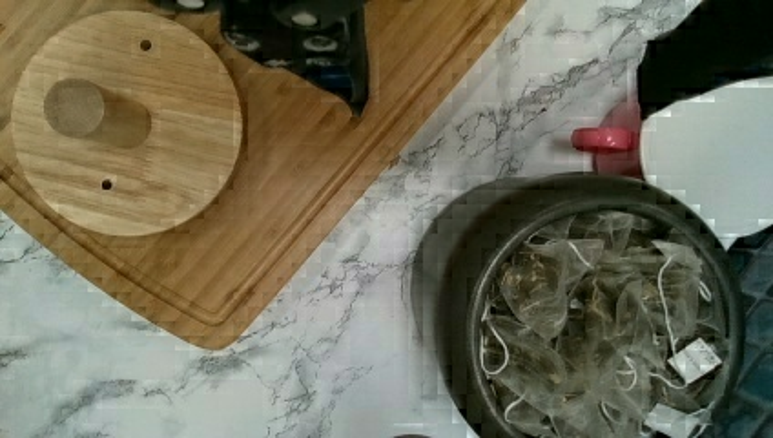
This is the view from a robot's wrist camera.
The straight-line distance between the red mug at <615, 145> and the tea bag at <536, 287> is 12.7 centimeters.
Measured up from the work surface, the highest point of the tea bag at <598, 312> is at 14.9 centimeters.
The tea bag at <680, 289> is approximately 1.5 centimeters in width.
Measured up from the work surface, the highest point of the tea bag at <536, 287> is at 15.0 centimeters.
